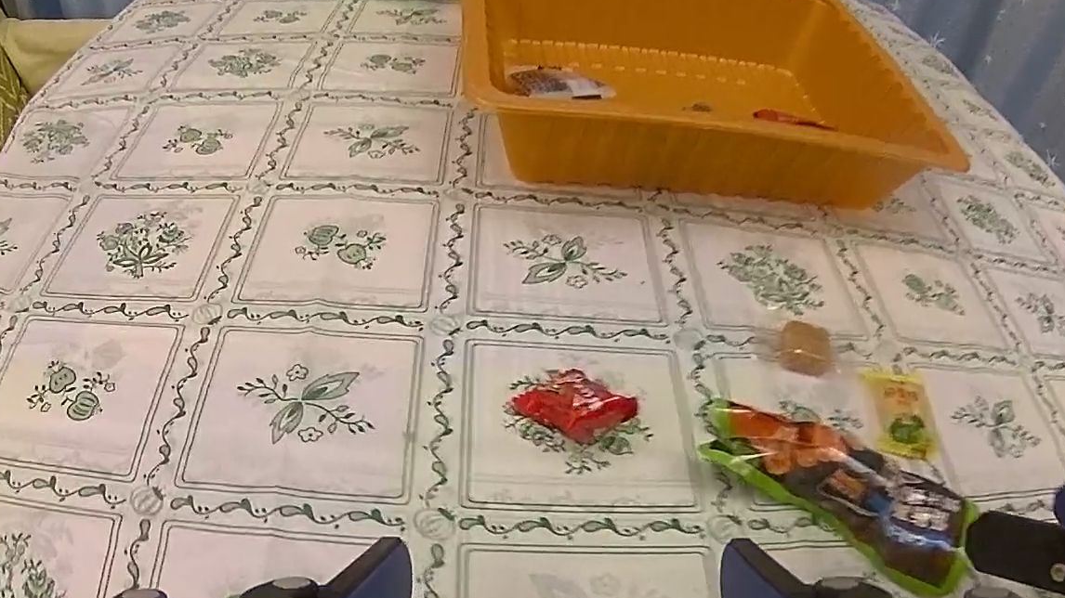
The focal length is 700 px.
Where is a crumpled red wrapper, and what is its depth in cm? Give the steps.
Position in the image: (576, 403)
Endpoints: (560, 434), (588, 376)
Apparent span = sqrt((588 - 560)^2 + (434 - 376)^2) = 64 px
Actual span: about 2.3 cm
Distance from the camera = focal length * actual span / apparent span = 700 * 2.3 / 64 = 25.2 cm
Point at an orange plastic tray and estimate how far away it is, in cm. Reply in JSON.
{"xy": [736, 166], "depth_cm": 33.3}
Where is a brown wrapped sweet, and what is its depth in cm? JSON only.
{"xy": [804, 347], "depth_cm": 28.3}
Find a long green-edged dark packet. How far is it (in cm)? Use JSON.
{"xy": [842, 495], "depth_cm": 22.8}
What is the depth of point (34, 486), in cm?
19.6
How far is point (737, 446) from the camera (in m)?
0.238
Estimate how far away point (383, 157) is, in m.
0.338
